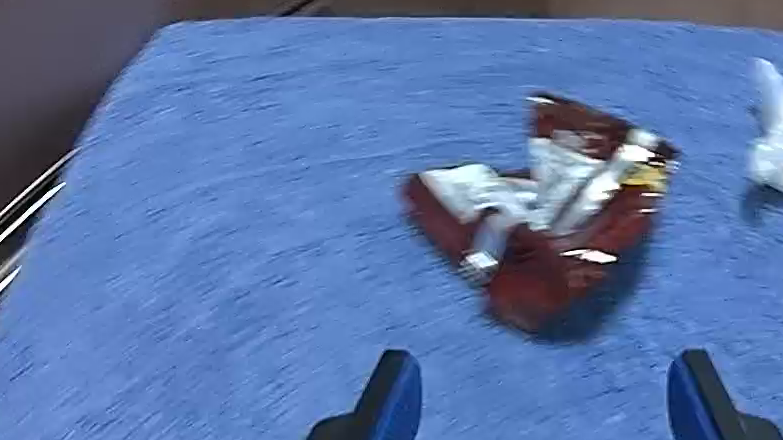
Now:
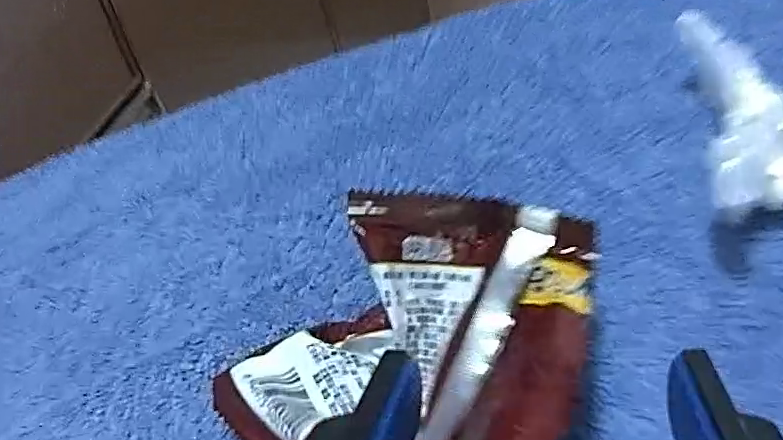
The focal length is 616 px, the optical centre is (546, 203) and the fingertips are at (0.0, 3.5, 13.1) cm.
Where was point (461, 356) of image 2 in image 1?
[577, 201]
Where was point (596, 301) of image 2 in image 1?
[659, 209]
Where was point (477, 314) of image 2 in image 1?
[592, 182]
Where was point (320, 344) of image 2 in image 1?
[490, 173]
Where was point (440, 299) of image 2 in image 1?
[568, 172]
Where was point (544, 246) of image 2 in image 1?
[644, 156]
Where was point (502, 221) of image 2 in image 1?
[620, 136]
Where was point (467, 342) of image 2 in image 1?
[582, 195]
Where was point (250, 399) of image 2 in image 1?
[434, 191]
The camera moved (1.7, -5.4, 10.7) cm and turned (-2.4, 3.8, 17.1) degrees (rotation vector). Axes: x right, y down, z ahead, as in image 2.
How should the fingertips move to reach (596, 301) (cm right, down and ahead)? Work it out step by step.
In image 1: (659, 209)
Lens distortion: small
Corrected for the turn = (659, 209) rotated by (2.4, -3.8, -17.1) degrees = (611, 156)
Disparity in y = 156 − 301 = -145 px
Pixels from centre = 156 − 203 = -47 px
Depth = (focal length × move down − pixels from centre × move ahead) ÷ disparity = (616 × (-5.4) − (-47) × 10.7) ÷ (-145) = (-3326.4 − (-502.9)) ÷ (-145) = -2823.5 ÷ (-145) = 19.5 cm
Right of the camera = (x − centre x) × depth ÷ focal length = (596 − 546) × 19.5 ÷ 616 = 1.6 cm
Down from the camera = (y − centre y) × depth ÷ focal length = (301 − 203) × 19.5 ÷ 616 = 3.1 cm
Offset = (right, down, depth) − fingertips = (1.6, 3.1, 19.5) − (0.0, 3.5, 13.1) = (1.6, -0.4, 6.4) cm
Between the fingers? no
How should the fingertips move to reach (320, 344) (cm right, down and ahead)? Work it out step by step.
In image 1: (490, 173)
Lens distortion: noticeable, but triangulation still works here
Corrected for the turn = (490, 173) rotated by (2.4, -3.8, -17.1) degrees = (439, 171)
Disparity in y = 171 − 344 = -173 px
Pixels from centre = 171 − 203 = -32 px
Depth = (focal length × move down − pixels from centre × move ahead) ÷ disparity = (616 × (-5.4) − (-32) × 10.7) ÷ (-173) = (-3326.4 − (-342.4)) ÷ (-173) = -2984 ÷ (-173) = 17.2 cm
Right of the camera ≈ -6.8 cm
Down from the camera ≈ 4.2 cm
Offset = (right, down, depth) − fingertips = (-6.8, 4.2, 17.2) − (0.0, 3.5, 13.1) = (-6.8, 0.7, 4.1) cm
Between the fingers? no
